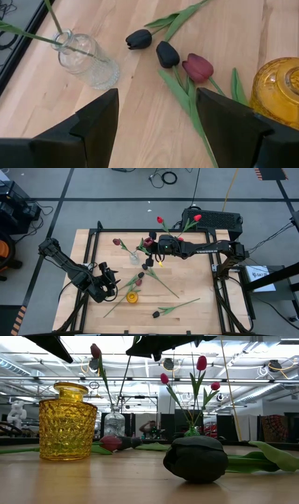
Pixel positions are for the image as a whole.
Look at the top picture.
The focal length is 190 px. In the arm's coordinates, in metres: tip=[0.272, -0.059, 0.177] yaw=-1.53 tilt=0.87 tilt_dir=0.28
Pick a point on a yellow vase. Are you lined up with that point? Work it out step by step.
Yellow vase: pixel (291, 90)
Spot straight below the gripper: (182, 140)
Gap right in the picture ≈ 0.114 m
Gap up in the picture ≈ 0.030 m
Picture right, in the arm's axes = (cos(yaw), sin(yaw)) = (cos(-1.53), sin(-1.53)) = (0.041, -0.999)
Picture up, in the arm's axes = (-sin(yaw), cos(yaw)) = (0.999, 0.041)
Move = gap right · picture right + gap up · picture up = 0.114 · (0.041, -0.999) + 0.030 · (0.999, 0.041) = (0.035, -0.113) m
New position = tip + move = (0.272, -0.059) + (0.035, -0.113) = (0.307, -0.172) m
Length of the move = √(0.035² + (-0.113)²) = 0.118 m
Lined up (within 0.02 m)? 0.118 ≥ 0.02, so no
